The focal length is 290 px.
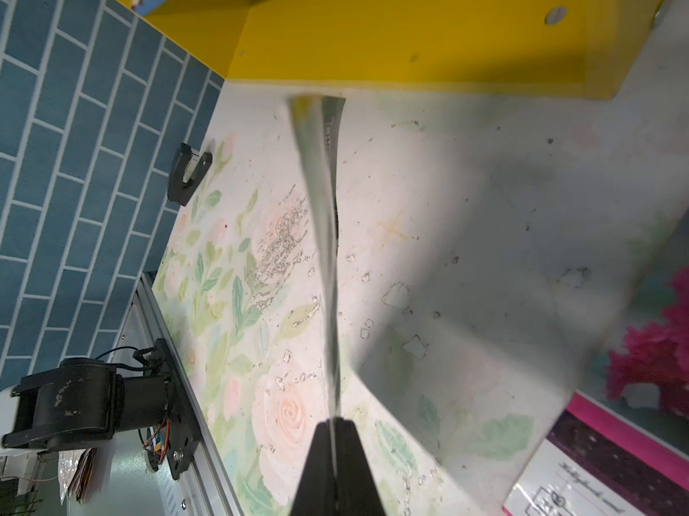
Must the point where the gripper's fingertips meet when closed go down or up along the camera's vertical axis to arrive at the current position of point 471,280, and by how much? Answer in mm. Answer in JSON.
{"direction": "up", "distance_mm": 41}

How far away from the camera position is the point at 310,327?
0.259 metres

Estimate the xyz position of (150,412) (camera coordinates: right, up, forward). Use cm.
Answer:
(-25.3, -18.7, 35.6)

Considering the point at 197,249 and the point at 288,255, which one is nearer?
the point at 288,255

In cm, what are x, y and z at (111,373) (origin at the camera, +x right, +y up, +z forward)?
(-29.0, -13.3, 34.0)

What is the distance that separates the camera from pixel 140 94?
1.605 feet

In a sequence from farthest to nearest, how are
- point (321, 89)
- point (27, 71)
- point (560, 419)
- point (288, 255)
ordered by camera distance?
1. point (27, 71)
2. point (321, 89)
3. point (288, 255)
4. point (560, 419)

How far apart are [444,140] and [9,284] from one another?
0.699 m

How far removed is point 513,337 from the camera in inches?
6.41

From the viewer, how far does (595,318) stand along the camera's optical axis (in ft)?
0.475

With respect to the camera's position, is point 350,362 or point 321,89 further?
point 321,89

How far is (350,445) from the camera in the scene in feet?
0.259

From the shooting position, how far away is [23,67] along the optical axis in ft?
1.293

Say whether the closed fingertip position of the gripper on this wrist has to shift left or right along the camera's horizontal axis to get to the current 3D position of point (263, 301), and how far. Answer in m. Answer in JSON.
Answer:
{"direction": "left", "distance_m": 0.084}

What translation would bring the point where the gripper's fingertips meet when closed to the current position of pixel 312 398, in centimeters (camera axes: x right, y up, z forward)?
(-2.3, -5.7, 14.7)

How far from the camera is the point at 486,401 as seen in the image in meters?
0.165

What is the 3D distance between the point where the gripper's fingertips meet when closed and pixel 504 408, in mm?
114

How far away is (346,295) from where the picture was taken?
0.239 meters

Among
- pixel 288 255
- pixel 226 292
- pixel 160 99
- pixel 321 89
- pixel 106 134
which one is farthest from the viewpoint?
pixel 160 99

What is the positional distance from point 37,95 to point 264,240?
1.397ft

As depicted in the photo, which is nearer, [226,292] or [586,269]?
[586,269]

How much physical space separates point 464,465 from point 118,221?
64.7 cm

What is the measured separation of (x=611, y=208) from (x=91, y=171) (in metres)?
0.670

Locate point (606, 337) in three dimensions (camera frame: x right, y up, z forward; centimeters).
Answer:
(12.1, -3.5, 14.1)

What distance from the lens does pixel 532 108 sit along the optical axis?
0.181 meters

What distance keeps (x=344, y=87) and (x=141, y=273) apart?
1.837ft

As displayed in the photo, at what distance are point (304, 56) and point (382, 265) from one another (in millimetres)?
258
